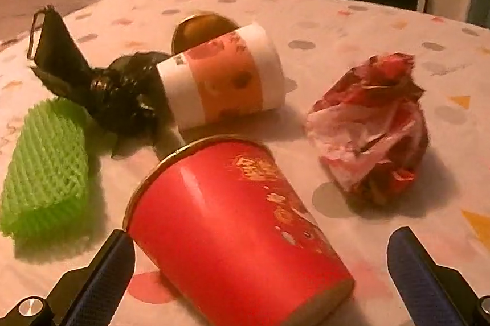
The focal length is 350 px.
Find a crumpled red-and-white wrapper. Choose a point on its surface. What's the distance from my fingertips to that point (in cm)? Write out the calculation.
Where the fingertips would meet: at (263, 240), depth ~ 12.9 cm
Crumpled red-and-white wrapper: at (367, 130), depth ~ 19.5 cm
Forward = object depth - fingertip depth = 19.5 - 12.9 = 6.6 cm
Right of the fingertips ~ 6.0 cm
Down from the fingertips ~ -4.4 cm
Distance = sqrt(forward**2 + right**2 + down**2) = sqrt(6.6**2 + 6.0**2 + (-4.4)**2) = 9.9 cm
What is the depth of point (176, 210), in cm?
12.8
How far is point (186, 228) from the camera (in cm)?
12.4
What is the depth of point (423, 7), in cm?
117.8
